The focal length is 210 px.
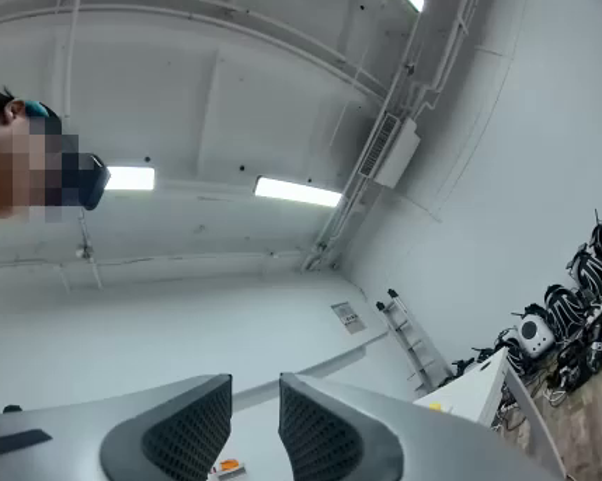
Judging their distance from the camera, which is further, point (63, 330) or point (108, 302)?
point (108, 302)

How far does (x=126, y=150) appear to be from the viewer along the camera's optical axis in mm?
1688

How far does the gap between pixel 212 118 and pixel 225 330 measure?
2480 millimetres

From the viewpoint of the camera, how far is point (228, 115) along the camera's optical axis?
2.153 metres

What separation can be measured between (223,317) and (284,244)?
1.710m

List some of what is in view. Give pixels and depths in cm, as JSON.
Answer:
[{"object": "ladder", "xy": [413, 333], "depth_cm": 326.9}, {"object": "ceiling lights", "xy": [295, 192], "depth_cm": 250.4}]

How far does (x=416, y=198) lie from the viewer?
3.441 metres

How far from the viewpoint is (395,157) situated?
10.223 feet

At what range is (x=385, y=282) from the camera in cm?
381.6

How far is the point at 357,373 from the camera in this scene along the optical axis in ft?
8.747

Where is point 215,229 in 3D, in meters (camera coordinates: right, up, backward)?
(-1.179, 0.177, -2.795)

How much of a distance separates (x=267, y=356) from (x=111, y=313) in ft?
6.447

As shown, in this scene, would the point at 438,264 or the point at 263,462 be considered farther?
the point at 438,264

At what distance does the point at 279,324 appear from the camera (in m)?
2.739

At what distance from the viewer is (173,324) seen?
6.674 feet

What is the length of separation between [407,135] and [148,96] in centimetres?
329.3

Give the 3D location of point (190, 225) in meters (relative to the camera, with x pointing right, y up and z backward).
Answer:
(-1.435, 0.233, -2.535)

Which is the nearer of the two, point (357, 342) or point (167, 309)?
point (167, 309)
